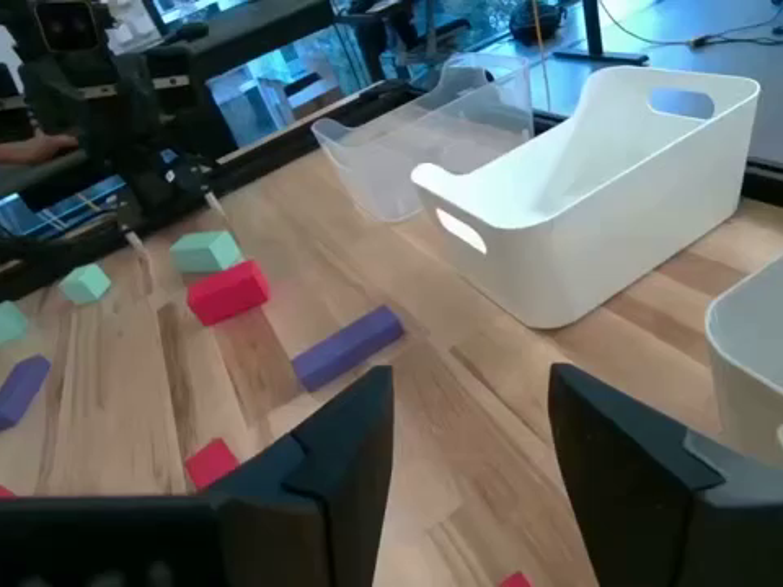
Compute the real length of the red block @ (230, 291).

2.5 in

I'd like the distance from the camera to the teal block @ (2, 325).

21.4 in

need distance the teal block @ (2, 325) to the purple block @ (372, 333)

17.6 in

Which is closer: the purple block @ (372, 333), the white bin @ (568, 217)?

the white bin

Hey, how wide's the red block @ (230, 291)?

1.5 in

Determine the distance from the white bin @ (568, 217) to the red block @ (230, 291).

11.5 in

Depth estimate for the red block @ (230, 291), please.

17.3 in

